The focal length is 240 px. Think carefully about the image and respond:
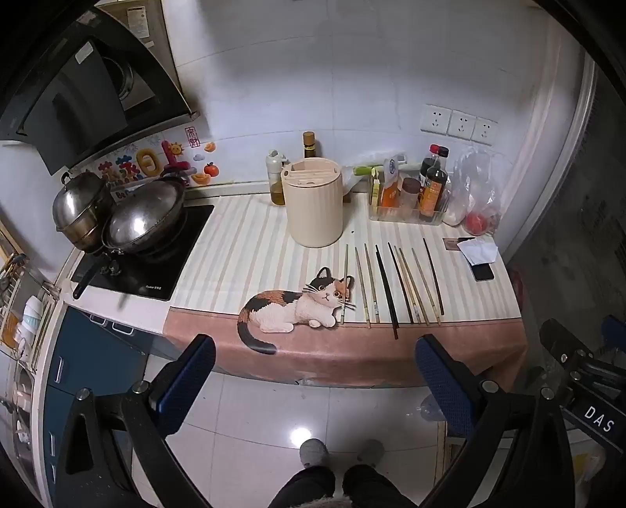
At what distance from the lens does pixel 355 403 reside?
41.12 inches

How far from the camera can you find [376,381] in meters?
0.604

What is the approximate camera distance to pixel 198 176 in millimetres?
782

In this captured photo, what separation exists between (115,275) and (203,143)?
0.563 m

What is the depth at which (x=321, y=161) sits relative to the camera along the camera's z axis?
1.860 ft

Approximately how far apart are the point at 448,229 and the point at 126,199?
1.032m

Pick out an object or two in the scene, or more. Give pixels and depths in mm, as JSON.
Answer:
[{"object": "striped cloth", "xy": [242, 250], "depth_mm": 665}, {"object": "dark chopsticks", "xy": [386, 289], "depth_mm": 562}, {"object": "steel pots", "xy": [144, 219], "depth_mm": 578}, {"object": "cream holder", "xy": [313, 203], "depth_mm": 533}, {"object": "pale chopsticks", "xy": [415, 289], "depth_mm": 557}]

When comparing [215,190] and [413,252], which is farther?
[215,190]

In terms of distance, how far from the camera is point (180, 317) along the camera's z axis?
55.1 cm

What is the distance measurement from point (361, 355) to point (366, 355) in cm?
1.1

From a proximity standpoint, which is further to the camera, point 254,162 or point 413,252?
point 254,162

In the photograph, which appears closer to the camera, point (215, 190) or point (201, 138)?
point (201, 138)

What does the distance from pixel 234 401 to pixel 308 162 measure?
117.6 centimetres

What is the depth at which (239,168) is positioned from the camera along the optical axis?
757 mm

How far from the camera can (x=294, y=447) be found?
0.931m

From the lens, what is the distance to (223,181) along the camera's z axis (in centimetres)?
80.4

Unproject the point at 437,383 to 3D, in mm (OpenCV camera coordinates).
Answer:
(52, 50, 84)

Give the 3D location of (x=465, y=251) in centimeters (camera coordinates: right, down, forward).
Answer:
(43.9, -4.2, 60.6)
